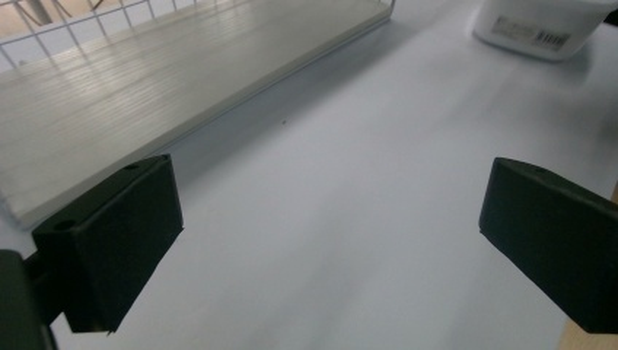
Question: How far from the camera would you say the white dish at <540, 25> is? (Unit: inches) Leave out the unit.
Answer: 12.2

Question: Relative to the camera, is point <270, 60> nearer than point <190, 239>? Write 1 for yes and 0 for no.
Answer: 0

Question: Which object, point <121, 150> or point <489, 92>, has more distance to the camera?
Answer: point <489, 92>

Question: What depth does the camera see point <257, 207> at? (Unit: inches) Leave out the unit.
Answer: 8.1

